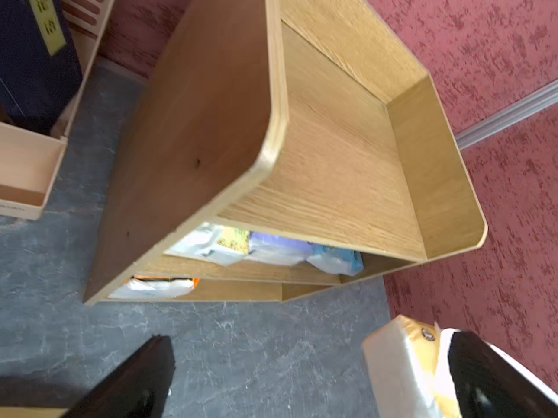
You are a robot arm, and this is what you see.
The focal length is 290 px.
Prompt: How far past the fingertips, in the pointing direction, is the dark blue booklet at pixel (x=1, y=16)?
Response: In the gripper's forward direction, the gap from the tips to the dark blue booklet at pixel (x=1, y=16) measures 27.8 centimeters.

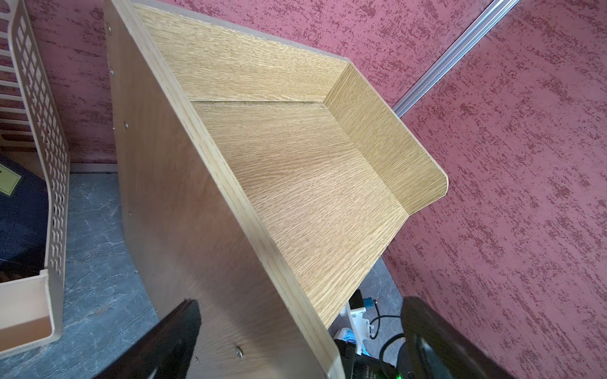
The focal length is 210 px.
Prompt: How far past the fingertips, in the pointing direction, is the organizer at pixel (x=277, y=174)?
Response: In the gripper's forward direction, the gap from the tips to the organizer at pixel (x=277, y=174) measures 16.1 centimeters.

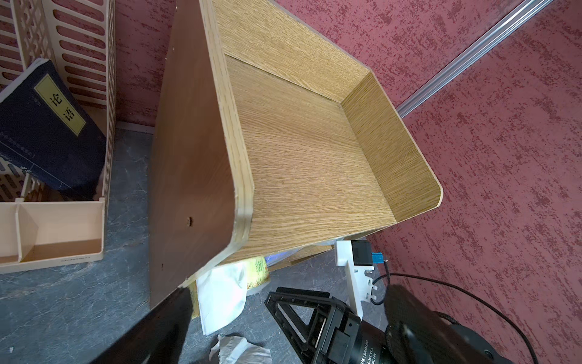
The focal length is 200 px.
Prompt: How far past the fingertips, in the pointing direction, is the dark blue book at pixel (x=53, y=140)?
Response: In the gripper's forward direction, the gap from the tips to the dark blue book at pixel (x=53, y=140) measures 23.3 centimeters.

